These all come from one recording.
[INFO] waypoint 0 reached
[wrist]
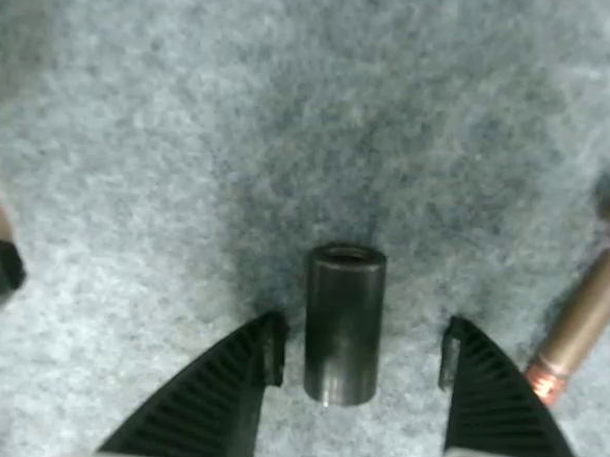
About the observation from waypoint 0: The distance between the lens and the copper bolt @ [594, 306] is 0.118 metres.
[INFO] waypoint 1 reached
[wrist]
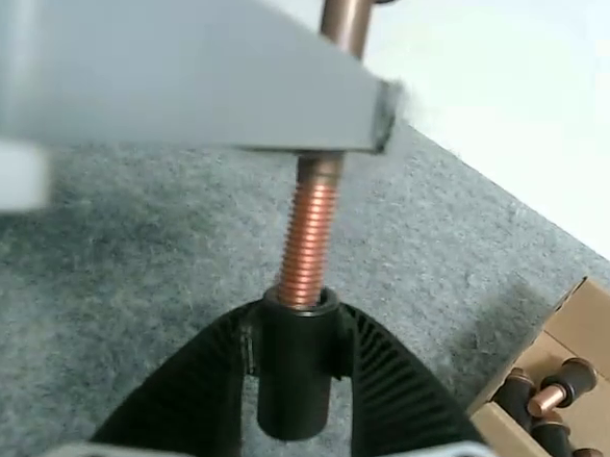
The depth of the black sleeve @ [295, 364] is 0.115 metres.
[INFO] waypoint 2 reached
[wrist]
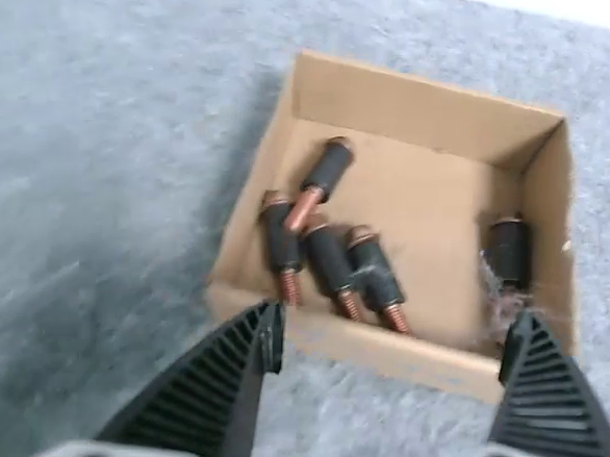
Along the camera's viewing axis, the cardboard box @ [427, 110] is 0.264 metres out.
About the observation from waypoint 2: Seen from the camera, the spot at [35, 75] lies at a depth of 0.296 metres.
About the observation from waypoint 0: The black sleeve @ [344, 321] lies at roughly 0.116 metres from the camera.
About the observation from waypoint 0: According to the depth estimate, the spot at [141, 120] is 0.113 metres from the camera.
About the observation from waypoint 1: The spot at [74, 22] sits 0.045 metres from the camera.
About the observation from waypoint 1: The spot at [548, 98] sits 0.383 metres from the camera.
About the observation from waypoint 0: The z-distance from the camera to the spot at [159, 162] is 0.116 metres.
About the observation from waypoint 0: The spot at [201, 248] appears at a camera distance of 0.124 metres.
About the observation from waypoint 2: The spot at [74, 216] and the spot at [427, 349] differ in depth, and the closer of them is the spot at [427, 349].
